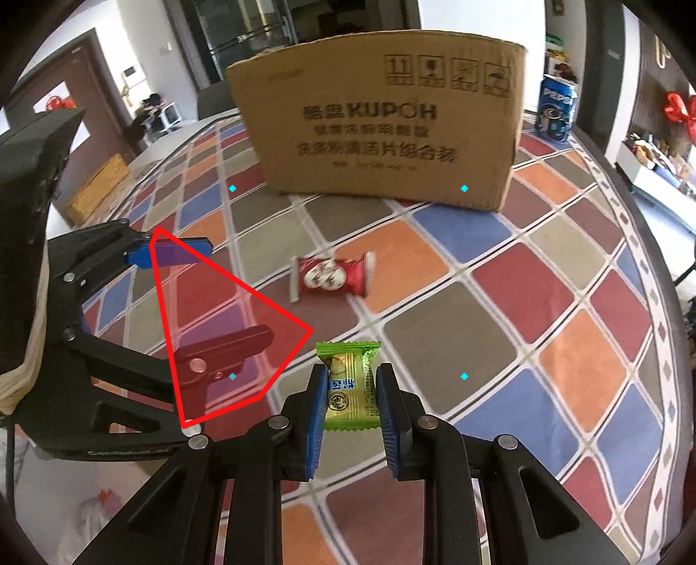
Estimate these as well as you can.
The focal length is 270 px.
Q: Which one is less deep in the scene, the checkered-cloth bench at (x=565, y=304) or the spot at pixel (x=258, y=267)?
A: The checkered-cloth bench at (x=565, y=304).
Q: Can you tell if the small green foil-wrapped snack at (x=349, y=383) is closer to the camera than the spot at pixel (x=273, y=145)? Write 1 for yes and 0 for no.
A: 1
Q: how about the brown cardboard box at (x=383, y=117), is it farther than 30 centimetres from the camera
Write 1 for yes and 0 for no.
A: 0
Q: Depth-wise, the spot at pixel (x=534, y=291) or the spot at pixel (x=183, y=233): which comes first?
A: The spot at pixel (x=534, y=291).
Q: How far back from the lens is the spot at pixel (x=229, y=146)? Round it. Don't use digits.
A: Forty-one centimetres.
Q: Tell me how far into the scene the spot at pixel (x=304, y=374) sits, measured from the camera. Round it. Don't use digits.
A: Sixteen centimetres.
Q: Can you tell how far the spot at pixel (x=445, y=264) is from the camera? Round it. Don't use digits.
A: Nineteen centimetres.
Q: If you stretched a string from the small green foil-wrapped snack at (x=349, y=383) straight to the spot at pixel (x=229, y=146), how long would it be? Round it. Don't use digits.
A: Fifty centimetres.
